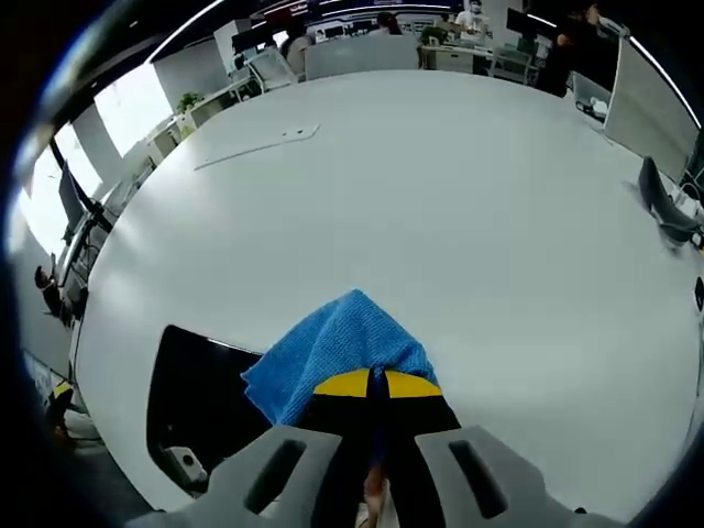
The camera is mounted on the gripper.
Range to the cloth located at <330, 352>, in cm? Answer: Roughly 10.9 centimeters
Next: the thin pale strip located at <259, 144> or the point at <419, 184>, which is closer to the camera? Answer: The point at <419, 184>
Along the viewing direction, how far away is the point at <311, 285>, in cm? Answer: Roughly 17.3 centimeters
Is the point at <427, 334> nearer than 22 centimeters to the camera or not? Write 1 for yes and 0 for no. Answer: 1
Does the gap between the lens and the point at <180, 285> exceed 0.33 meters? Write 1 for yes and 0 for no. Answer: 0
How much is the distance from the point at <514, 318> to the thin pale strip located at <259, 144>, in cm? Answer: Roughly 44.7 centimeters
